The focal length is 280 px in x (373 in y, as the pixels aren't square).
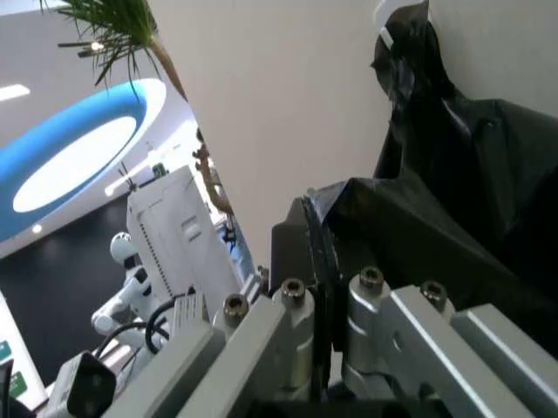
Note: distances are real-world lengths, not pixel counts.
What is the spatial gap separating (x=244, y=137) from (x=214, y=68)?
12.5cm

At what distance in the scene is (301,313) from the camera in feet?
0.29

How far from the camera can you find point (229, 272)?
4.537 ft

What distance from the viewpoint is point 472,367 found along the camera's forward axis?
60 millimetres

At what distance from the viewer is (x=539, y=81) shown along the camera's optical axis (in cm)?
22.0

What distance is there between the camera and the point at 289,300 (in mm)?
90

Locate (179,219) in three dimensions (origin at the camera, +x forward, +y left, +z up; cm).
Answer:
(129.3, 44.4, -1.9)

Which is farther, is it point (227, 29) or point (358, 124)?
point (227, 29)

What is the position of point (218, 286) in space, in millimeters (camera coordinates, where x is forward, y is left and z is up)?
(1342, 275, -261)

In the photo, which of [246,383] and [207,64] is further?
[207,64]

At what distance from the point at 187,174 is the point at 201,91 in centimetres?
71.5

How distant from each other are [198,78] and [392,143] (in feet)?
1.67

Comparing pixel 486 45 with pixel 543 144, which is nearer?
pixel 543 144

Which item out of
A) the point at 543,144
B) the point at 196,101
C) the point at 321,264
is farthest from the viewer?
the point at 196,101

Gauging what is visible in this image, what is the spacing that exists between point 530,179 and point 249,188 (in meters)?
0.51

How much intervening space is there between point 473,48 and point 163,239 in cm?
123.0

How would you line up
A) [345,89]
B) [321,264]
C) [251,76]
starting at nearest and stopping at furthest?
[321,264]
[345,89]
[251,76]

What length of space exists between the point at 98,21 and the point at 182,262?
3.150 ft

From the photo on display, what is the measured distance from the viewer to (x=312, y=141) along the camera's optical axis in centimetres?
44.2

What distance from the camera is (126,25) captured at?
1.37m

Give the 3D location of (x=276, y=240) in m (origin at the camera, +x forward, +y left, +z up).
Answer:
(0.118, 0.000, -0.009)

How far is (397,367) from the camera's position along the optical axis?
0.260 feet

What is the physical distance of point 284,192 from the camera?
0.55 meters
